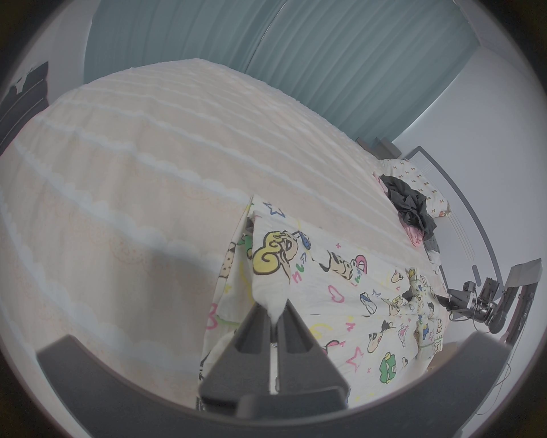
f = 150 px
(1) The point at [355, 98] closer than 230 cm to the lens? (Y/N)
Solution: Y.
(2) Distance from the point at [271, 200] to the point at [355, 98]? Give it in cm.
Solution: 152.7 cm.
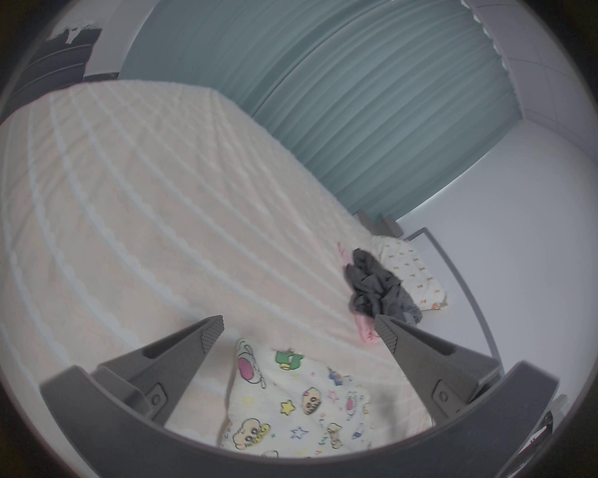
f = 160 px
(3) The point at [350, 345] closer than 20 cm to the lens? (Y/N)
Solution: N.
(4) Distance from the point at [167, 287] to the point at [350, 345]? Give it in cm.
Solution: 43.6 cm.
